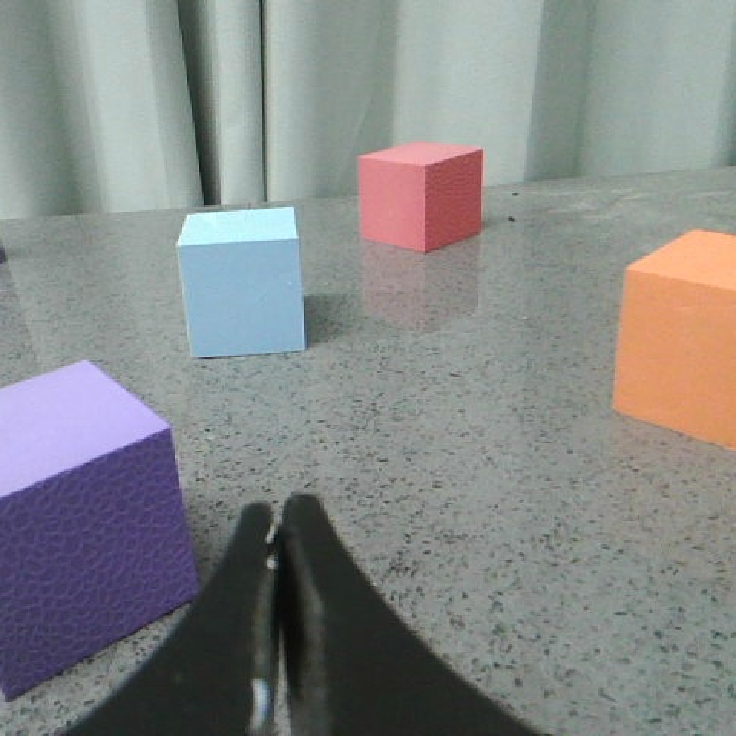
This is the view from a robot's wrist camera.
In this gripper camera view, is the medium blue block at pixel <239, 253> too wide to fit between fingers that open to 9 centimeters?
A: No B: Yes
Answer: A
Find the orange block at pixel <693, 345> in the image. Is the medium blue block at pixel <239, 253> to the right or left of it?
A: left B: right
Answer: A
